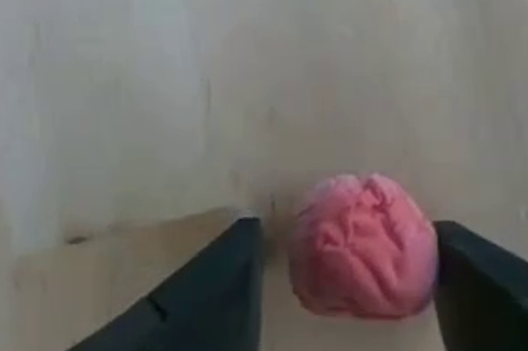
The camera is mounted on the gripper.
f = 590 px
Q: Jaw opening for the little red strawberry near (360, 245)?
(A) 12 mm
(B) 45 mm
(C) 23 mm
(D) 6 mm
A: C
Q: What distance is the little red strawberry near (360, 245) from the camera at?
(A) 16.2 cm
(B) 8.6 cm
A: B
